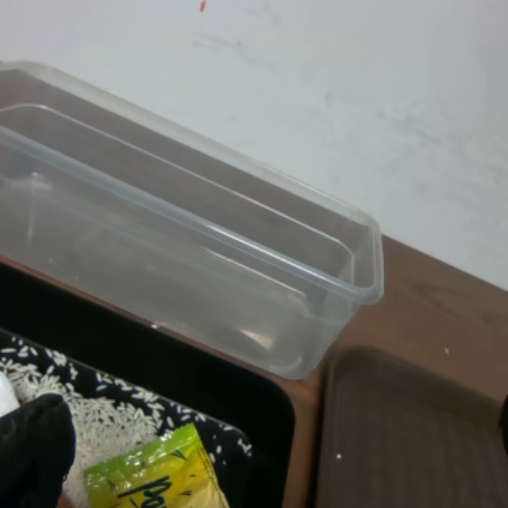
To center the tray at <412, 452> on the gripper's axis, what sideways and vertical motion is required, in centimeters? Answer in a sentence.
Aligning the claw with the tray at <412, 452> in the gripper's own frame takes 9.1cm to the right and 19.7cm down.

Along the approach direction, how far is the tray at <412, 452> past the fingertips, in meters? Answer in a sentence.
Moving straight along its axis, the tool tip reaches the level of the tray at <412, 452> after 0.160m.

